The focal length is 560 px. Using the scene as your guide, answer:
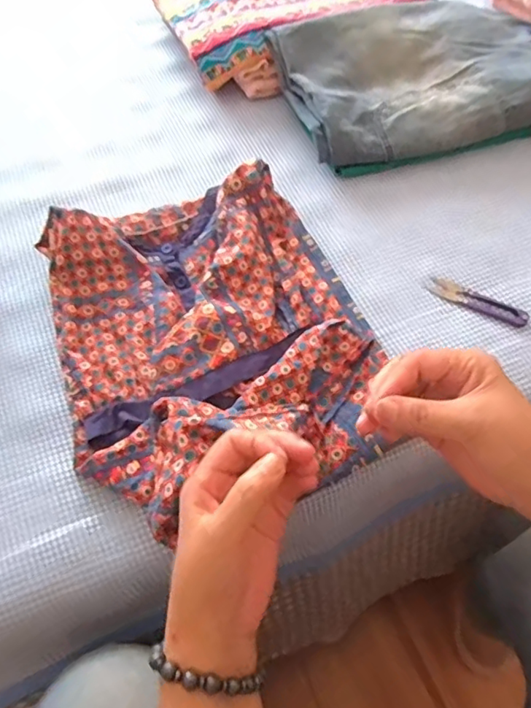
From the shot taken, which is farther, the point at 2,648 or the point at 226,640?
the point at 2,648

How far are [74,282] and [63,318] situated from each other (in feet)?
0.13

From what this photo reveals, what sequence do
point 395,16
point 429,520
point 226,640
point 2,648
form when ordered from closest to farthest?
point 226,640 → point 2,648 → point 429,520 → point 395,16

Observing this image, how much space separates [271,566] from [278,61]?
62.2 centimetres

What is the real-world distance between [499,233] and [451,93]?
0.633 feet

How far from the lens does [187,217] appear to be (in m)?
0.62

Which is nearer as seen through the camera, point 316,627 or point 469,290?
point 469,290

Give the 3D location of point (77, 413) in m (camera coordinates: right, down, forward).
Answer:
(-0.166, 0.053, 0.499)

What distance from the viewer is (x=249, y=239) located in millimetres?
575

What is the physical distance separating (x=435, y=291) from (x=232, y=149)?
0.32 meters

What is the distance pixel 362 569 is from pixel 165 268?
15.49 inches

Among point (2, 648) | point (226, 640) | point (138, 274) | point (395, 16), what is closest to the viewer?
point (226, 640)

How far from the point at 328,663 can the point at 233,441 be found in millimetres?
615

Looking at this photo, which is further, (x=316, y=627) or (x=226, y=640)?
(x=316, y=627)

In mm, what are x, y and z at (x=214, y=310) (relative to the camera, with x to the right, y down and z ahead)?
(-48, -41, 528)

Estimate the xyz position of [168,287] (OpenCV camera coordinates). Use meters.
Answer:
(-0.098, -0.066, 0.567)

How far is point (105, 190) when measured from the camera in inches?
25.96

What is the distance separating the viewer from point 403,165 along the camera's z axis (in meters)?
0.67

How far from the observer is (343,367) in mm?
520

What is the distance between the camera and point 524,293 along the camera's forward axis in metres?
0.58

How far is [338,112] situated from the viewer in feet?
2.14

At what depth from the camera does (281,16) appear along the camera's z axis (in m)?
0.74

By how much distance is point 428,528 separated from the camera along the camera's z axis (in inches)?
25.92
